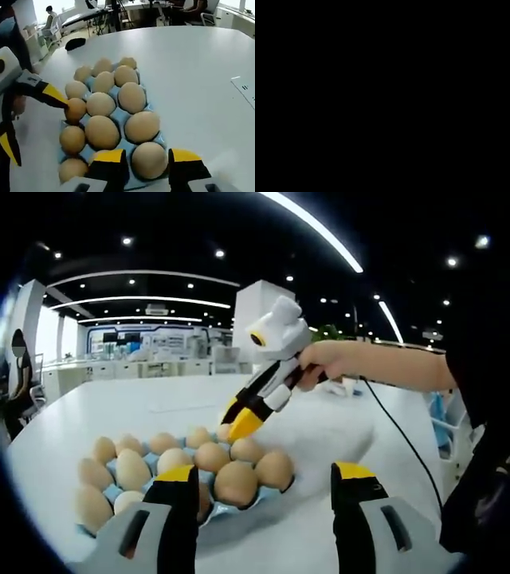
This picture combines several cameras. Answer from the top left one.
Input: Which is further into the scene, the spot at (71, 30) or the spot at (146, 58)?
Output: the spot at (71, 30)
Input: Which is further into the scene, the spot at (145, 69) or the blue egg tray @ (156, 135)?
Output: the spot at (145, 69)
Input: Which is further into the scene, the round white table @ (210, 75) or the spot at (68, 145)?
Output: the round white table @ (210, 75)
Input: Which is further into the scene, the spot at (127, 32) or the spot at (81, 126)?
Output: the spot at (127, 32)
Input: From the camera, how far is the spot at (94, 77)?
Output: 245 mm
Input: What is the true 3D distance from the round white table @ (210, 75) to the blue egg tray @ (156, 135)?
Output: 217 mm
